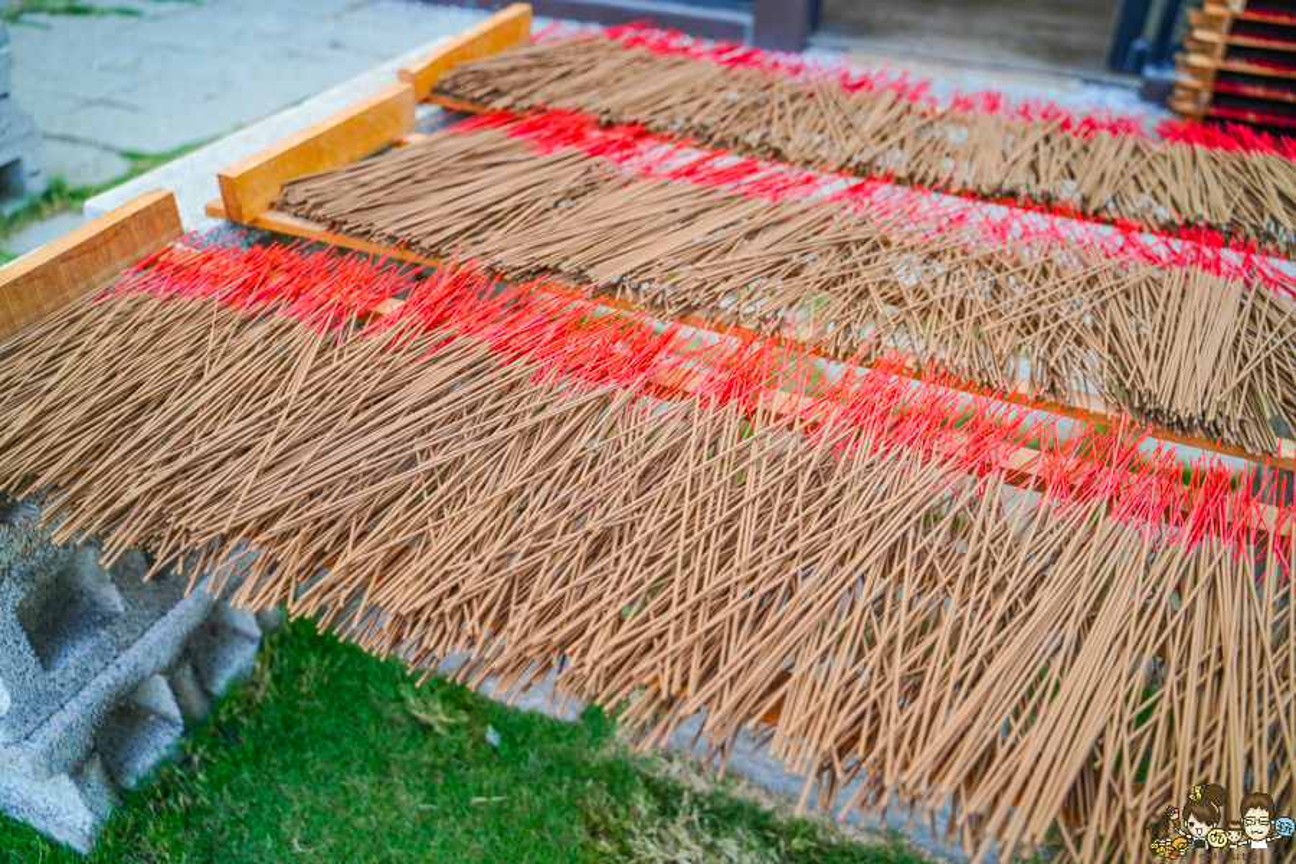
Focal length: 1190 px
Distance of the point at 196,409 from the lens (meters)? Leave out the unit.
0.954

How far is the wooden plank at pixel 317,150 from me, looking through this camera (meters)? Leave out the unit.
1.275

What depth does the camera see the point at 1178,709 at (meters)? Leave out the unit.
0.780

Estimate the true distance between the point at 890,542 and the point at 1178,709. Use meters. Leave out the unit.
0.216

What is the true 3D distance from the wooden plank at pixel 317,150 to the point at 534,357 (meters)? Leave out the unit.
0.438

